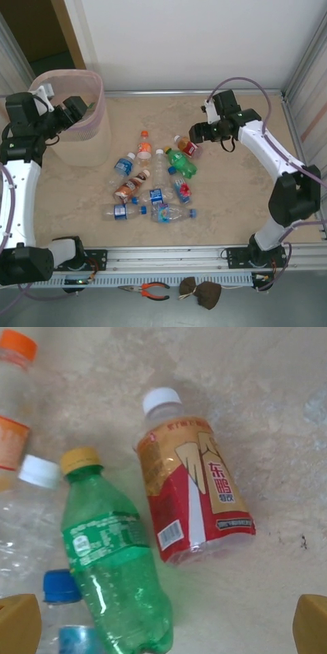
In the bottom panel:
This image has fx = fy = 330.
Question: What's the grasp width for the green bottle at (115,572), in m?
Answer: 0.058 meters.

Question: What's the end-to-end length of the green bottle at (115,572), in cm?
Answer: 15.4 centimeters.

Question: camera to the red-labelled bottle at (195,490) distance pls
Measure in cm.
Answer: 19.8 centimeters.

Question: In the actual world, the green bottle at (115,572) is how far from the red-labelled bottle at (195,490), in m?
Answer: 0.078 meters.

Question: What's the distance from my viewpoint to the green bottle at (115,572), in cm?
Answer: 21.7 centimeters.

